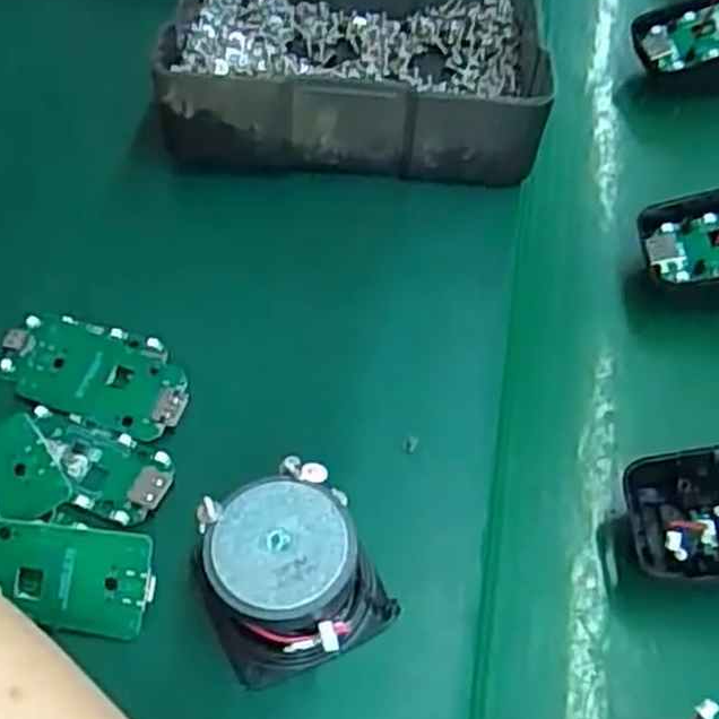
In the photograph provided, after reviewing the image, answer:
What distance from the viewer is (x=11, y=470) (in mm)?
285

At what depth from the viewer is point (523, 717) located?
27.3 centimetres

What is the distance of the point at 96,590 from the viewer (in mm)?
277

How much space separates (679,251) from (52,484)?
24.5 centimetres

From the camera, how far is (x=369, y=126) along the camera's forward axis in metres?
0.368

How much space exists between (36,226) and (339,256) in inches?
5.89

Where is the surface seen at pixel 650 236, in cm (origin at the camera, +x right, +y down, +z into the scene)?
(11.3, -4.8, 36.0)

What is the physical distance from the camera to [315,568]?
0.254 meters

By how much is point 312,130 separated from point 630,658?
0.761ft

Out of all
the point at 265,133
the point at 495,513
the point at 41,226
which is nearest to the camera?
the point at 495,513

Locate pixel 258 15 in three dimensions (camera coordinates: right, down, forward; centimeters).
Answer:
(-4.9, -16.5, 43.4)

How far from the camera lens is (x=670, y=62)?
42.2 centimetres

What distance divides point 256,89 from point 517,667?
0.759 ft

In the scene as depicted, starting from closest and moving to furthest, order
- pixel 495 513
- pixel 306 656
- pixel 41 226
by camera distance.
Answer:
pixel 306 656 < pixel 495 513 < pixel 41 226

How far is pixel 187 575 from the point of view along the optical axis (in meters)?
0.286

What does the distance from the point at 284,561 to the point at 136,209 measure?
21.5 cm

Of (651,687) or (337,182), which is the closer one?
(651,687)

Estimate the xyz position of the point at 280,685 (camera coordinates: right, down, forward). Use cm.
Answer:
(-2.4, 9.7, 26.7)

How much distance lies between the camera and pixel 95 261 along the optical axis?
423 mm

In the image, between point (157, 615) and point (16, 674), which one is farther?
point (157, 615)

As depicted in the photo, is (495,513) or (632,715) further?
(495,513)

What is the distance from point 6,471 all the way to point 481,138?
0.221m

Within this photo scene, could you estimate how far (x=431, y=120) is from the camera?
1.182 feet
